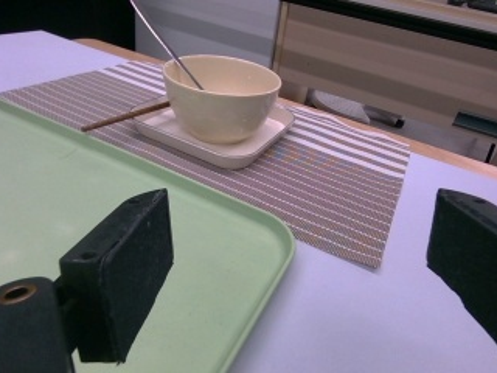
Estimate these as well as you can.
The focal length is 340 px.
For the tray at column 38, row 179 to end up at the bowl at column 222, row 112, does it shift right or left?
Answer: Right.
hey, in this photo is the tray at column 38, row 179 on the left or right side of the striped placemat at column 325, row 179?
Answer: Left.
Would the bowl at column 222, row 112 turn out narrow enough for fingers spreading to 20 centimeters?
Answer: Yes.
